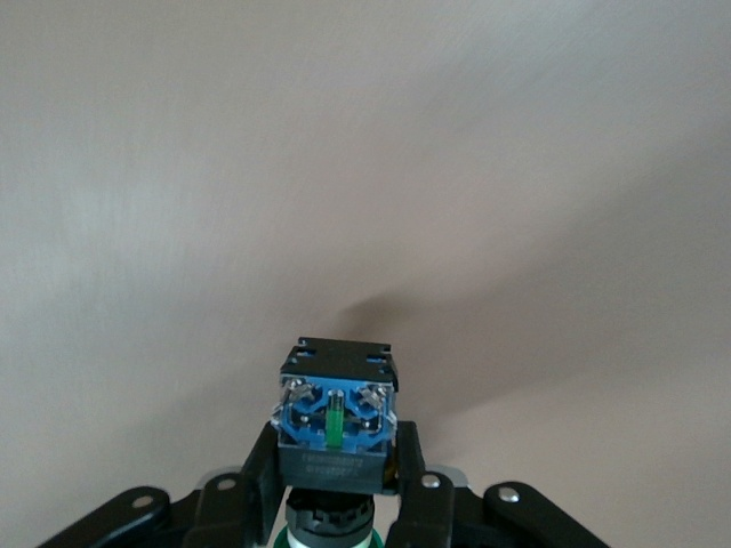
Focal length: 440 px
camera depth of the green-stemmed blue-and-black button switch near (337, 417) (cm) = 12.3
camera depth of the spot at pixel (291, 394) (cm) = 12.5
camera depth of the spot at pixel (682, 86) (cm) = 14.8
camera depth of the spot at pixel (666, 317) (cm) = 17.0
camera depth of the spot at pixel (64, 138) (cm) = 15.4
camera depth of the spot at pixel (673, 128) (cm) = 15.1
